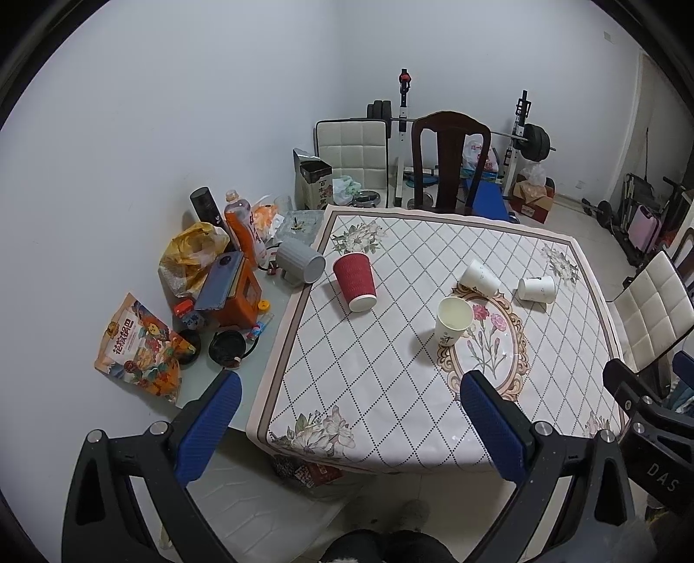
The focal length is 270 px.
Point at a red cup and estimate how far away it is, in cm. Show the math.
Position in the image: (352, 268)
Opposite edges: (348, 254), (362, 311)
Apparent size = √((362 - 348)² + (311 - 254)²) = 59 px
True size ≈ 12.9 cm
Distance = focal length × true size / apparent size = 270 × 12.9 / 59 = 59.0 cm
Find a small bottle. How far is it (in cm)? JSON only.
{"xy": [237, 211], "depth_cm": 57.2}
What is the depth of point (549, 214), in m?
1.970
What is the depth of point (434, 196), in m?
2.087
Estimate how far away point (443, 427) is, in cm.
41.8
